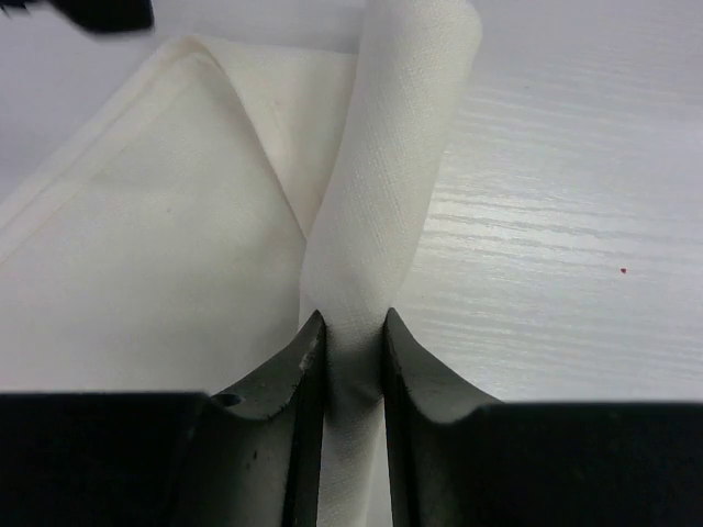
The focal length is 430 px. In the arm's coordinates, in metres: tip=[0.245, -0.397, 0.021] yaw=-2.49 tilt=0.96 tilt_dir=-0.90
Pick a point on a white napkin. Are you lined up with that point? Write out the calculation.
White napkin: pixel (155, 249)
Where the gripper would land if it went straight down: (352, 319)
Offset right in the image ≈ -0.076 m
Offset up in the image ≈ 0.025 m
Image right, in the arm's axes = (cos(yaw), sin(yaw)) = (cos(-2.49), sin(-2.49)) = (-0.795, -0.606)
Image up, in the arm's axes = (-sin(yaw), cos(yaw)) = (0.606, -0.795)
Move = offset right × image right + offset up × image up = -0.076 × (-0.795, -0.606) + 0.025 × (0.606, -0.795) = (0.076, 0.026) m
New position = tip + move = (0.245, -0.397) + (0.076, 0.026) = (0.321, -0.371) m
Length of the move = √(0.076² + 0.026²) = 0.080 m
Lined up (within 0.02 m)? 0.080 ≥ 0.02, so no
